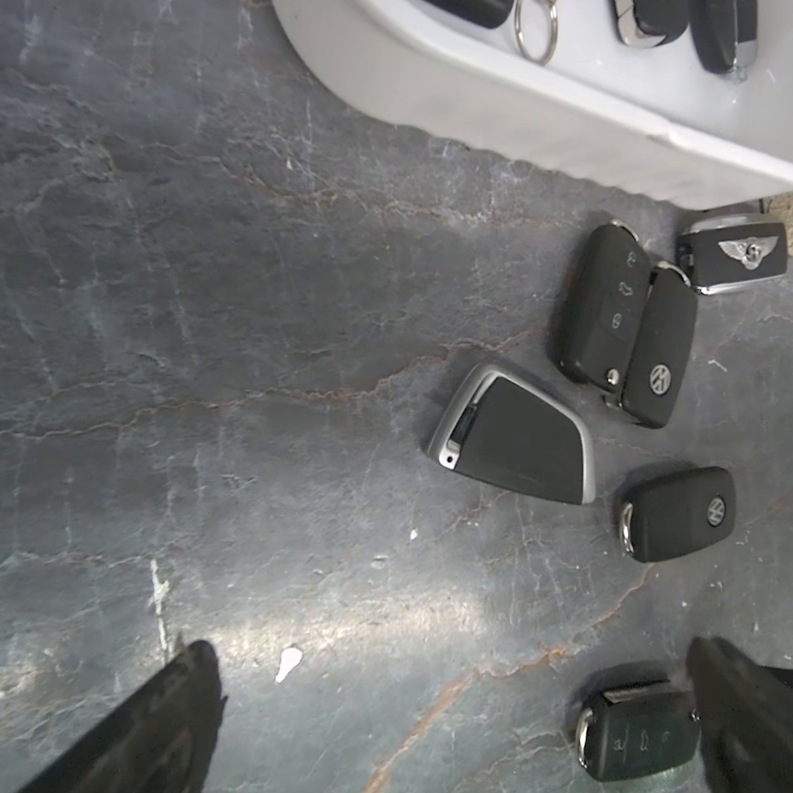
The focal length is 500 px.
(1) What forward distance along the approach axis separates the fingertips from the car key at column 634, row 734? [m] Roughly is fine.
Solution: about 0.07 meters
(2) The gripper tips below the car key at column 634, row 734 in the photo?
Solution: no
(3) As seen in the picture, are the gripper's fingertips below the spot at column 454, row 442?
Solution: yes
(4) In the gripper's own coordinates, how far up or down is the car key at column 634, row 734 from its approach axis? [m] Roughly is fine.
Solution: down 0.14 meters
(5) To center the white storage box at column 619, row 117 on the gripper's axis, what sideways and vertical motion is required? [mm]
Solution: right 45 millimeters; up 87 millimeters
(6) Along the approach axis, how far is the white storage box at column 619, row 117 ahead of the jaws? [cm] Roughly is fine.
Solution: about 9 centimeters
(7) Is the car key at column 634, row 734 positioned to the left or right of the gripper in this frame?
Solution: right
